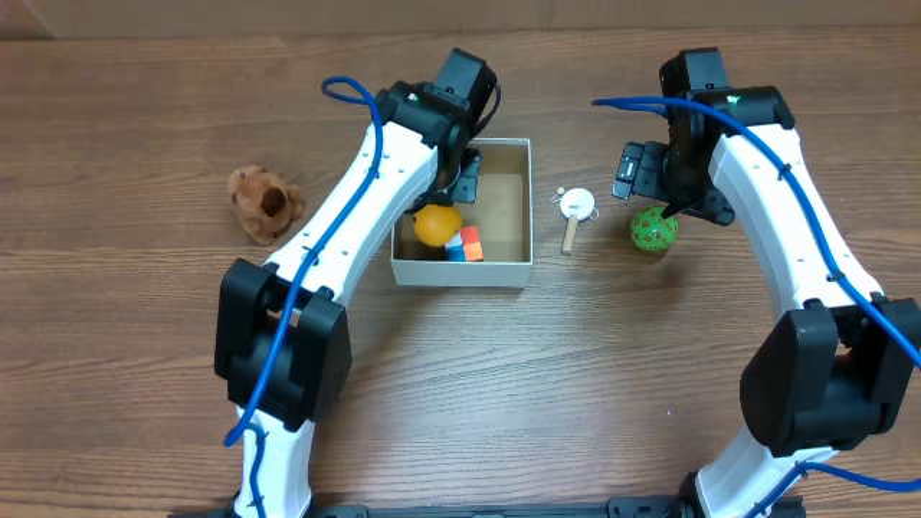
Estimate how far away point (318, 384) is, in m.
0.488
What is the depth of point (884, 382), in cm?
46.1
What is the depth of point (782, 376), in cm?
46.5
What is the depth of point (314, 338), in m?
0.467
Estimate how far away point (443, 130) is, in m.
0.571
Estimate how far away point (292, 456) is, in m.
0.595
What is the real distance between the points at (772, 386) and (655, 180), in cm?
32.8
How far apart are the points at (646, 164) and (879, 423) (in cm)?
37.2
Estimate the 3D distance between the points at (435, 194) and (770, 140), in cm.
35.5
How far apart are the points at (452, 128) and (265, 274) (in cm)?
21.5
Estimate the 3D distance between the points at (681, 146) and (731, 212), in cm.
19.7
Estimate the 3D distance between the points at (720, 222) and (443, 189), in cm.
32.1
